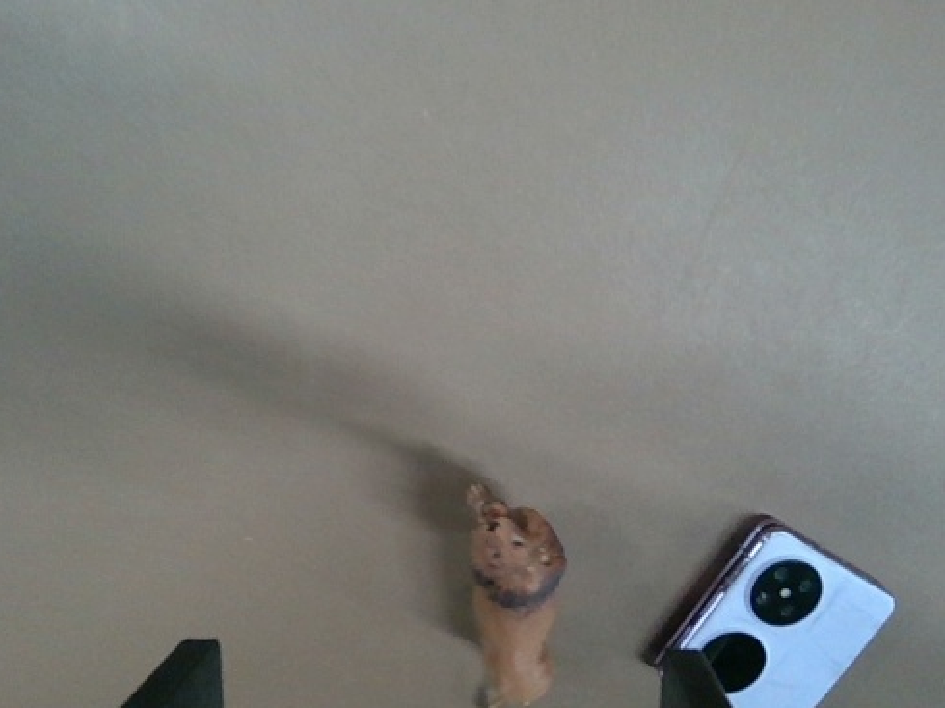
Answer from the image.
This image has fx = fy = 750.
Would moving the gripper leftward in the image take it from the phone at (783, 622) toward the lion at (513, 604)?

Yes

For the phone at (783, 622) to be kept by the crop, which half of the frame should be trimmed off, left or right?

Left

